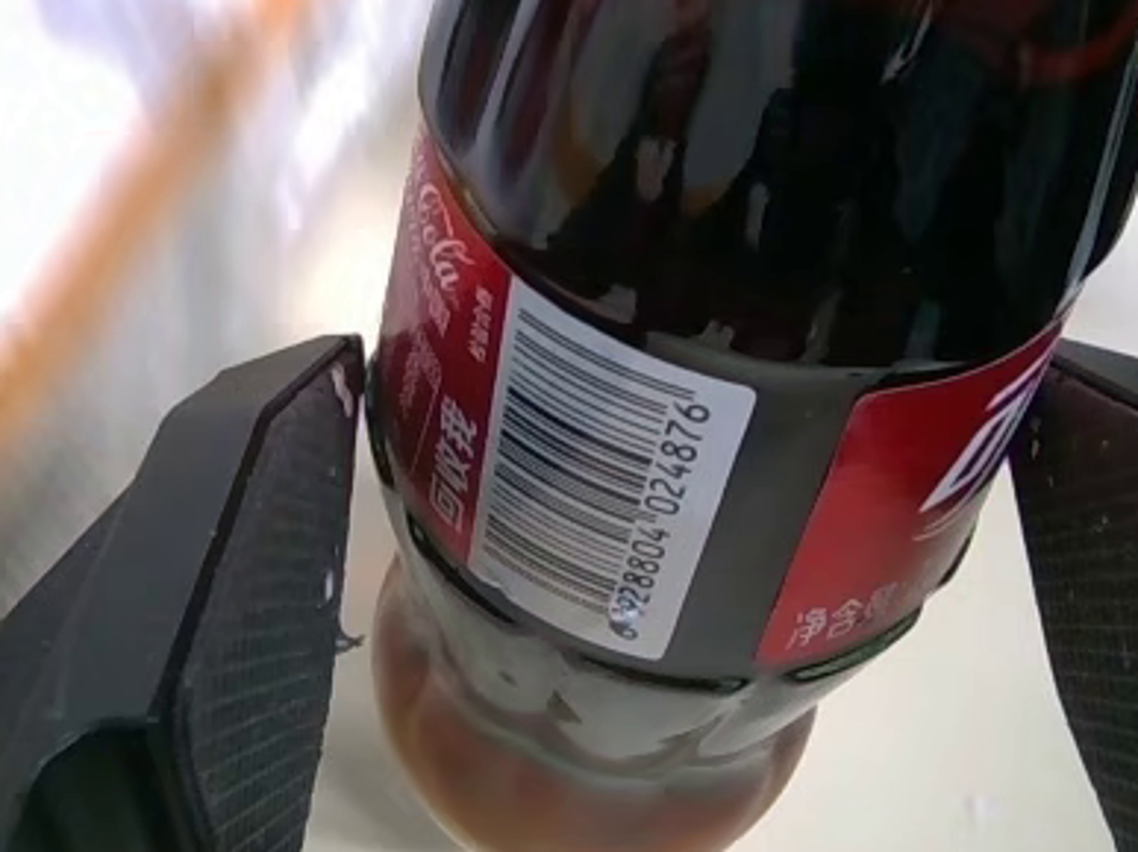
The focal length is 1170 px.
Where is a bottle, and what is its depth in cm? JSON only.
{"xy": [810, 13], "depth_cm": 6.4}
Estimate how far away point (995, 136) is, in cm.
6.6
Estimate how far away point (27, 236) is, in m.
0.11
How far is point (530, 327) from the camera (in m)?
0.07
